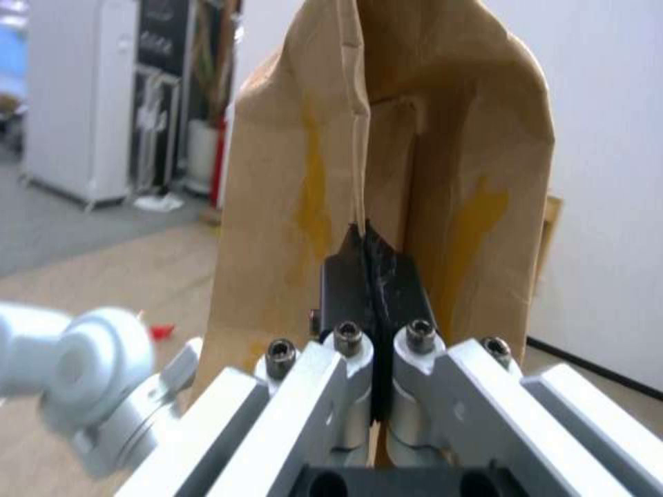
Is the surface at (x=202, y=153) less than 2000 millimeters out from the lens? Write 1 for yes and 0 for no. 0
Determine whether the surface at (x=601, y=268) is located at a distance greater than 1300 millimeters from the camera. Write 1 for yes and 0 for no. 1
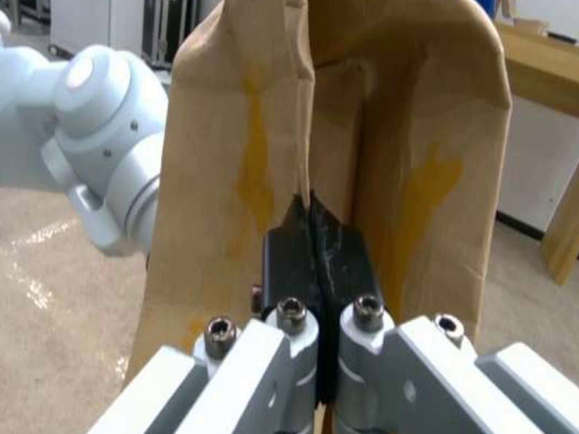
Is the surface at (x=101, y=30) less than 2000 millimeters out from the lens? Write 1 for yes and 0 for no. 0
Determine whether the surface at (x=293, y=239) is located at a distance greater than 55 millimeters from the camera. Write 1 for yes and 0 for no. 1
